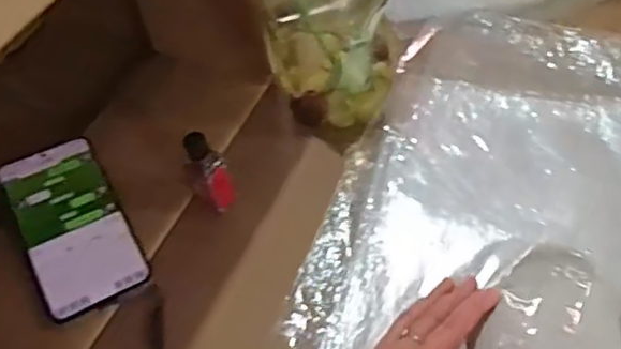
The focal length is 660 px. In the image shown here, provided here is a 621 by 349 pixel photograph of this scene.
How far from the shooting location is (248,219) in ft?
2.02

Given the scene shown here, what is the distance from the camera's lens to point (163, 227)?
0.61 metres

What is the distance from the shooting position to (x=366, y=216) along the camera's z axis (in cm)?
56.6

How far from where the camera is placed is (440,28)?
0.68m

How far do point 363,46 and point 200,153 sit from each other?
16.4 cm

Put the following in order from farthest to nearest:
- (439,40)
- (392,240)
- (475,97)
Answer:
(439,40)
(475,97)
(392,240)

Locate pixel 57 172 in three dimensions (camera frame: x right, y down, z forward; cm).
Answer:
(-20.6, -0.4, 62.3)

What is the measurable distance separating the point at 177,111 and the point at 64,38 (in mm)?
133

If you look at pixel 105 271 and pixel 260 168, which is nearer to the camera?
pixel 105 271

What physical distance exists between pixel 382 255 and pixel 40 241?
0.890 ft

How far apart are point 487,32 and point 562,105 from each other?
5.02 inches

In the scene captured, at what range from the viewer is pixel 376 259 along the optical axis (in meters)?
0.54

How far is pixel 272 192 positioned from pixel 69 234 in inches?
6.40

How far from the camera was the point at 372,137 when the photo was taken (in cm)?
61.1

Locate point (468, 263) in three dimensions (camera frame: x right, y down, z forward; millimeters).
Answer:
(127, 72, 524)

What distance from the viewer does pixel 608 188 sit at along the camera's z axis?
1.756 ft

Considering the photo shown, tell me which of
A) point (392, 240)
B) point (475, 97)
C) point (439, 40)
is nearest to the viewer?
point (392, 240)

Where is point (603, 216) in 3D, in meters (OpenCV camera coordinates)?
(0.244, 0.036, 0.523)

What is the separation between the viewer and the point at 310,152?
0.62 meters

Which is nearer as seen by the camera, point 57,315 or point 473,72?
point 57,315

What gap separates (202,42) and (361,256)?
0.795 ft

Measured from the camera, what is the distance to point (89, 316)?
56.4 cm
